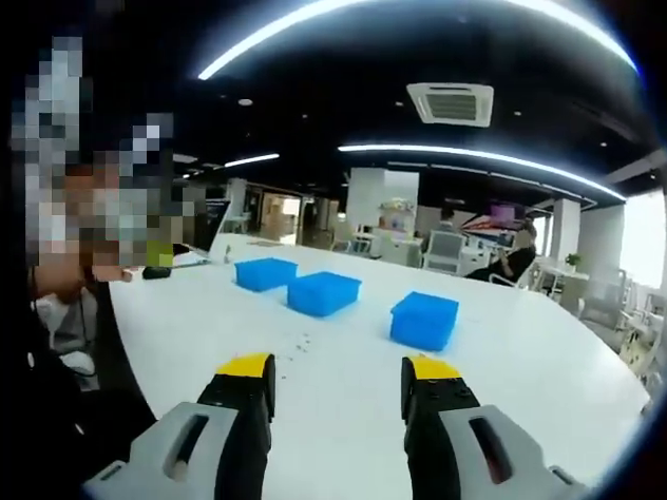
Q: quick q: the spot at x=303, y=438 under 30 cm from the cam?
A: Yes.
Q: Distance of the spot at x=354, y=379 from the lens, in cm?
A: 26.3 cm.
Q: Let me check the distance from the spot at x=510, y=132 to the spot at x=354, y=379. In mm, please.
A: 3471 mm.
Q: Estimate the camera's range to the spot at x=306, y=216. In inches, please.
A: 181.9 in.
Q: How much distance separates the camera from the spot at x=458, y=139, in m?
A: 2.808 m.
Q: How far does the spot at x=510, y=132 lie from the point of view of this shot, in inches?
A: 78.7 in.
